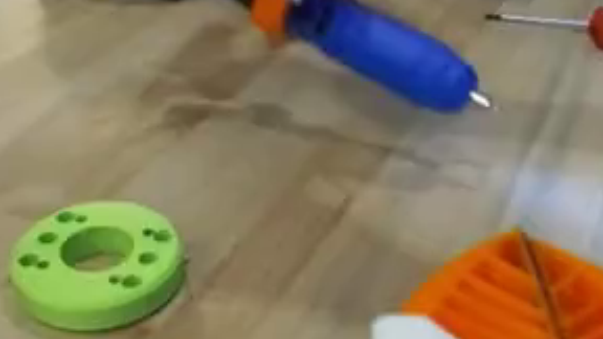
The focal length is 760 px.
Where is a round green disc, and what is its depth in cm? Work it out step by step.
Position in the image: (99, 256)
Opposite edges: (11, 265), (183, 265)
Size in the image = 183 - 11 = 172 px
True size ≈ 8.7 cm
Distance from the camera = focal length × true size / size in the image = 760 × 8.7 / 172 = 38.4 cm
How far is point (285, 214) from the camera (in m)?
0.475
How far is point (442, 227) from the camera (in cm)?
47.3
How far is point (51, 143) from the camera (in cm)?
52.1
